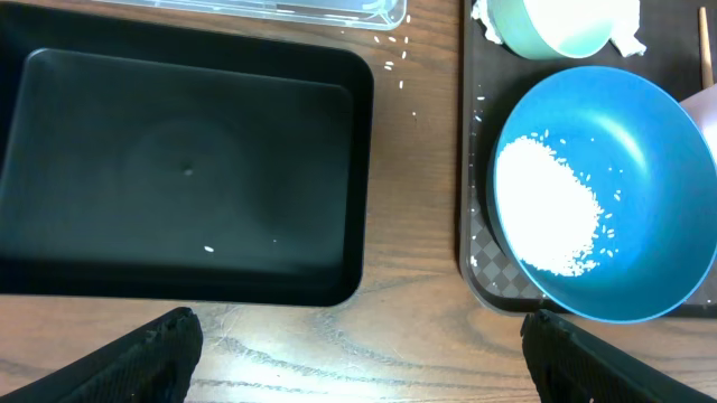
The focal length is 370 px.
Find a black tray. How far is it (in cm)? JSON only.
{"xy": [185, 133], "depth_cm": 27.5}
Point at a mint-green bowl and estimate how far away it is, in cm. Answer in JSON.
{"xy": [558, 31], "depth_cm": 33.7}
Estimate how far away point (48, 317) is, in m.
0.245
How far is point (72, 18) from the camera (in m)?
0.243
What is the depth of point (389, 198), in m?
0.299
